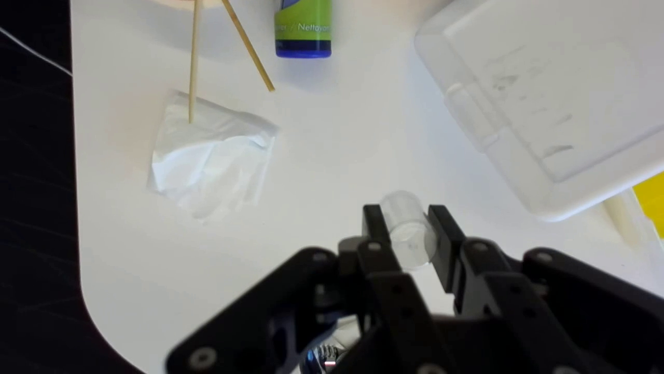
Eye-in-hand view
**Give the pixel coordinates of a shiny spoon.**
I can't see the shiny spoon here.

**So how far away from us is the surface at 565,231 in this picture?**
roughly 41.3 cm

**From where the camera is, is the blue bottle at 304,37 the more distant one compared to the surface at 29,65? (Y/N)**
N

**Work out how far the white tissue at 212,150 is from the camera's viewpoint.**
roughly 38.8 cm

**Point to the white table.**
322,165

